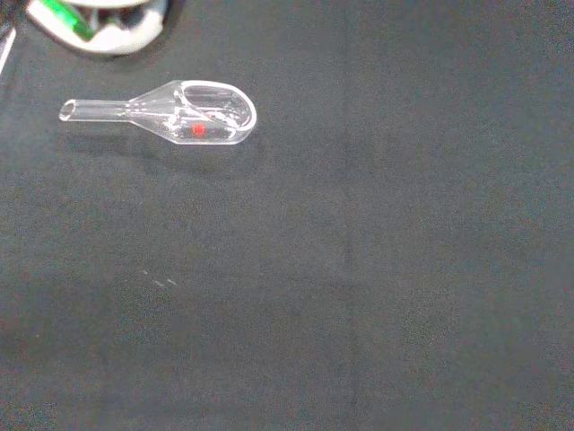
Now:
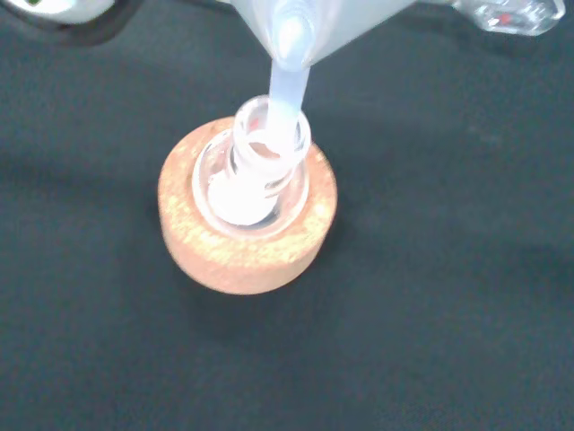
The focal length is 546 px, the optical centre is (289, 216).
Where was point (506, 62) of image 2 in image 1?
[195, 181]
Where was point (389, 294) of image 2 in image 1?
out of view
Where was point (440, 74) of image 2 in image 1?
[114, 205]
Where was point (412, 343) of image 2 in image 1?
out of view
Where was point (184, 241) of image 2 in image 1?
out of view
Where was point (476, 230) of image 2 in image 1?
[132, 404]
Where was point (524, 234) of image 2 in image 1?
[189, 398]
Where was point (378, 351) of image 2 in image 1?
out of view
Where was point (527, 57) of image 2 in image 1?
[221, 171]
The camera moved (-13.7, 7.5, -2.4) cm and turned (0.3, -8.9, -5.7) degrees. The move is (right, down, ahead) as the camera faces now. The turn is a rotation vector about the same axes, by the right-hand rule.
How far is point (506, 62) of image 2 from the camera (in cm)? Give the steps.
Match in image 1: (195, 181)
Lens distortion: small
Without the rotation = (195, 181) rotated by (-0.3, 8.9, 5.7) degrees = (284, 179)
Parallax in x = 284 − 506 = -222 px
Pixels from centre = 284 − 289 = -5 px
Depth = (focal length × move right − pixels from centre × move ahead) ÷ parallax = (546 × (-13.7) − (-5) × (-2.4)) ÷ (-222) = (-7480.2 − 12) ÷ (-222) = -7492.2 ÷ (-222) = 33.7 cm
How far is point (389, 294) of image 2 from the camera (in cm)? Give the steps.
Match in image 1: out of view, so can't triangulate
Depth ≈ 26.1 cm
